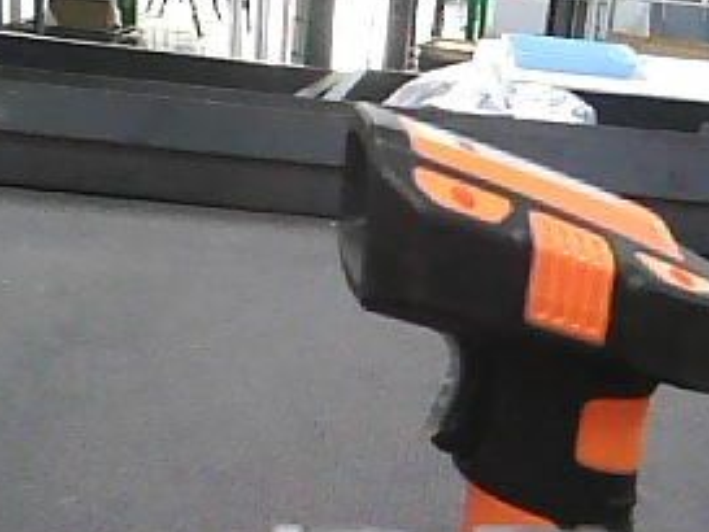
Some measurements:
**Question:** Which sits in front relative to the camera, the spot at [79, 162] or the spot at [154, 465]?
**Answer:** the spot at [154, 465]

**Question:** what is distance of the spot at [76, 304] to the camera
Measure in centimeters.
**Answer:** around 72.7 centimeters

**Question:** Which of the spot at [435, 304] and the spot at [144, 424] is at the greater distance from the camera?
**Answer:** the spot at [144, 424]

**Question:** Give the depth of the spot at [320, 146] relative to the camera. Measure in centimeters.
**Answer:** around 93.3 centimeters

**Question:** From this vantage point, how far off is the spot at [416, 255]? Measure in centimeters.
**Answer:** around 28.5 centimeters

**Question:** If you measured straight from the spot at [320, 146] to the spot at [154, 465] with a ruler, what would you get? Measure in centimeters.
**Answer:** around 43.3 centimeters

